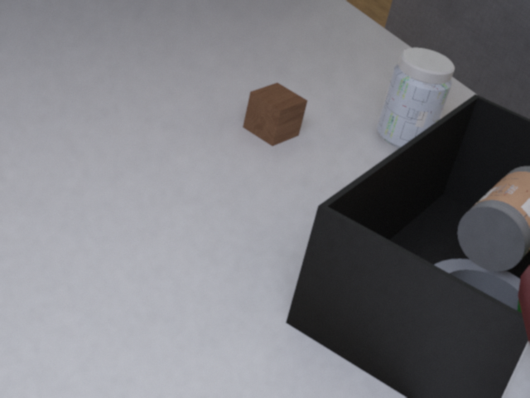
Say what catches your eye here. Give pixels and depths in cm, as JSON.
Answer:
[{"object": "block", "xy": [274, 114], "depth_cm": 101.7}]

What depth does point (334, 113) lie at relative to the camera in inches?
44.28

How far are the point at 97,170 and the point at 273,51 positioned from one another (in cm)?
38.2

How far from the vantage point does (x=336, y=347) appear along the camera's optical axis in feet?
2.551

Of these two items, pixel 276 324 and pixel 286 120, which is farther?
pixel 286 120

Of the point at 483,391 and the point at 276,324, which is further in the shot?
the point at 276,324

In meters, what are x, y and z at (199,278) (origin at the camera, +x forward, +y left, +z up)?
(0.826, 0.056, -0.068)

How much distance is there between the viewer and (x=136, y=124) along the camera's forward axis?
101.5 centimetres

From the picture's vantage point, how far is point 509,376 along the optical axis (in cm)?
69.1

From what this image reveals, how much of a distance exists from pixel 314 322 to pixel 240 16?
62.9cm

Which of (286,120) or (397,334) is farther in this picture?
(286,120)

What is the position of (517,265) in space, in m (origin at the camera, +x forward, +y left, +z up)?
(0.932, -0.244, -0.065)

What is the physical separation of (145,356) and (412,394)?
0.210 meters

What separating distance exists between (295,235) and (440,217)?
0.166 meters

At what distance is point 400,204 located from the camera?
0.899 m

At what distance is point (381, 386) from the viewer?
29.88 inches

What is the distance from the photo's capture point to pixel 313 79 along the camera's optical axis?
1188 millimetres

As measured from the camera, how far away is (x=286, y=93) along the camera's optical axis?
41.09 inches
